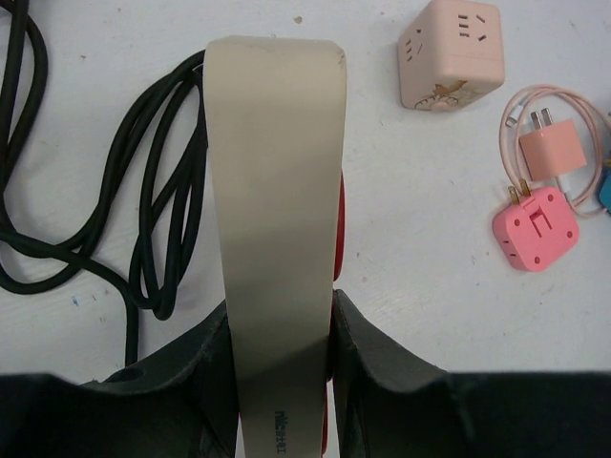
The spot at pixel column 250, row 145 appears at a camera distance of 8 cm.
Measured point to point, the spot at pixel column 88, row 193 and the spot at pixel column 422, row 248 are 24 cm apart.
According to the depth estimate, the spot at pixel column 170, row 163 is 25 cm from the camera.
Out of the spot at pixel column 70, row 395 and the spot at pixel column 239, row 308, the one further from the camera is the spot at pixel column 239, row 308.
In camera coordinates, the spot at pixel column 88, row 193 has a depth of 23 cm.
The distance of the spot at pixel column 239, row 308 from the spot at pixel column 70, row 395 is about 6 cm.
